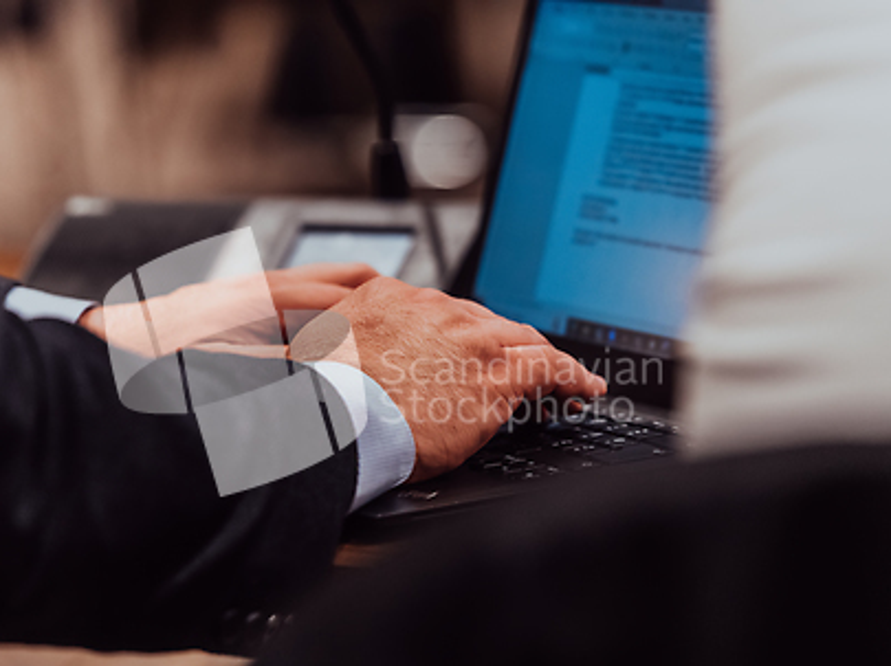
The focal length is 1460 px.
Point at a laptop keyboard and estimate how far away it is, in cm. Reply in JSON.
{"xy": [575, 445], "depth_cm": 82.6}
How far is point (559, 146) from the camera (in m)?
0.951
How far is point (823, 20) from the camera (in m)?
0.453
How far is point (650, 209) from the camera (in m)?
0.879
